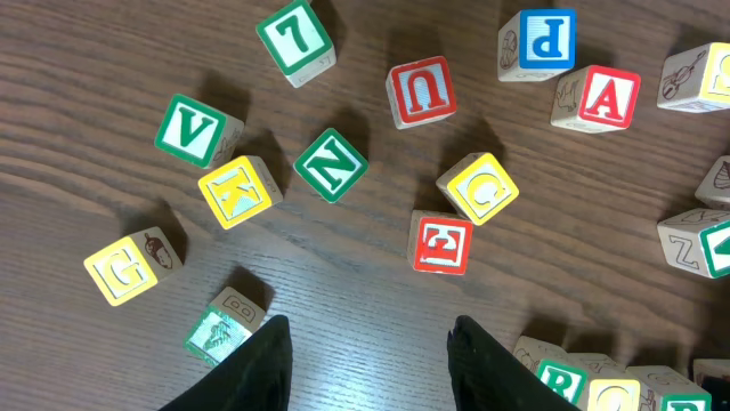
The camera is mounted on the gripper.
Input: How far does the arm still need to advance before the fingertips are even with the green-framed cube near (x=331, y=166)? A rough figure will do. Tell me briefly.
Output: 113 mm in the pointing direction.
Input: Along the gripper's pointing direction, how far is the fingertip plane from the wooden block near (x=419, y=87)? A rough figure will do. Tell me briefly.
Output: Close to 128 mm.
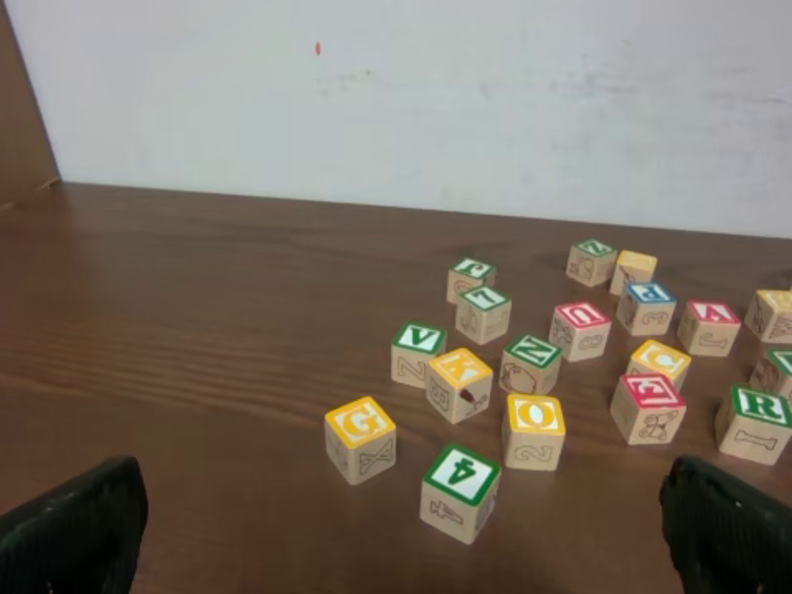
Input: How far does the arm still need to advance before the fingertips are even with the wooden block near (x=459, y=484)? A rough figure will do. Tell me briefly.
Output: 122 mm in the pointing direction.
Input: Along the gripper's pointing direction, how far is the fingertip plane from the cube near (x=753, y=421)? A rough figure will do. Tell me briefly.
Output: Close to 168 mm.
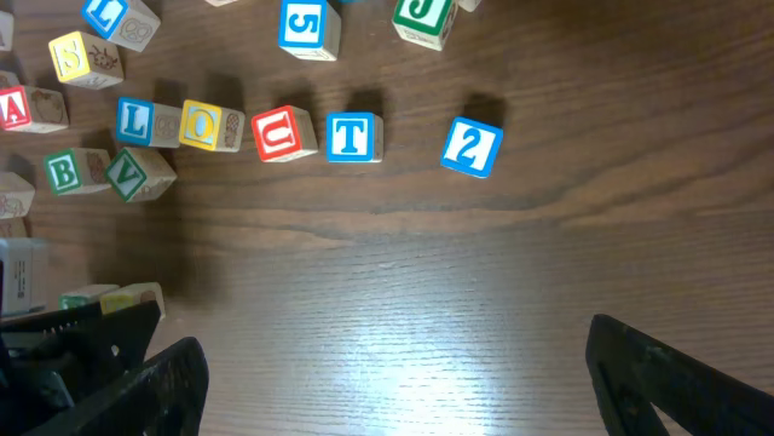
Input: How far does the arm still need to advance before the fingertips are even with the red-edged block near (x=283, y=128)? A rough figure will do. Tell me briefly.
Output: 181 mm in the pointing direction.
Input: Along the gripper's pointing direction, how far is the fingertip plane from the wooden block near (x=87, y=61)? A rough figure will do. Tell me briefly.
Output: Close to 226 mm.
